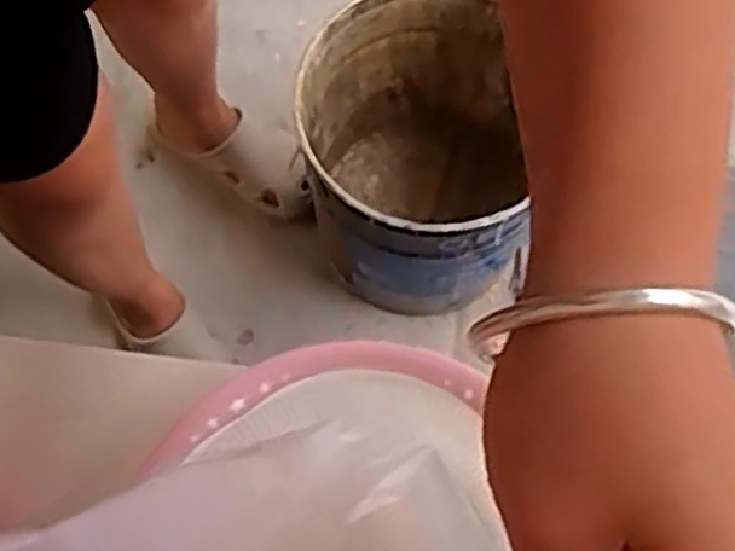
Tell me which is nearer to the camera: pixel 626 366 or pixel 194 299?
pixel 626 366

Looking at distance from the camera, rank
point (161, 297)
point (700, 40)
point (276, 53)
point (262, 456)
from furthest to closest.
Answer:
1. point (276, 53)
2. point (161, 297)
3. point (262, 456)
4. point (700, 40)

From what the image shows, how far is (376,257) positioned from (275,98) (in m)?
0.431

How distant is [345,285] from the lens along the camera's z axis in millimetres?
1252

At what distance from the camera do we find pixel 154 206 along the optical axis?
125.0 cm

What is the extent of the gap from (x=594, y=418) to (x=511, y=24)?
0.141 metres

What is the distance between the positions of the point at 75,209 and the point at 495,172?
629 mm

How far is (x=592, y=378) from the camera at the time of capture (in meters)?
0.203

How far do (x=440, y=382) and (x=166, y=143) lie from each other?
2.717ft

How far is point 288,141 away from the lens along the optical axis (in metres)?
1.268

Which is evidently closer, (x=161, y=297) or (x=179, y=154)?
(x=161, y=297)

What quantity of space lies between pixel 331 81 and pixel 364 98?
96 mm

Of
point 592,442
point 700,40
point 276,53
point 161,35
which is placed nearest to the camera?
point 592,442

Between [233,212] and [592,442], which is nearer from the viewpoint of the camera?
[592,442]

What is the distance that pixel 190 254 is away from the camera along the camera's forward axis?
1.240 metres

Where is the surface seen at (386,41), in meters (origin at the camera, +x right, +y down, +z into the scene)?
(0.022, -0.278, 1.083)

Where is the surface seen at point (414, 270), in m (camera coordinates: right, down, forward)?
(0.053, -0.007, 1.050)

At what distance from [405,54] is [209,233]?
1.203 feet

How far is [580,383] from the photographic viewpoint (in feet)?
0.669

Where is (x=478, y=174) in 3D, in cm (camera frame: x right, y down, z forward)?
(15.3, -14.0, 127.1)

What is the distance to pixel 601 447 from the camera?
0.197 meters

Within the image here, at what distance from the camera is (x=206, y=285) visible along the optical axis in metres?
1.226

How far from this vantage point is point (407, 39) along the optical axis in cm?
109.2
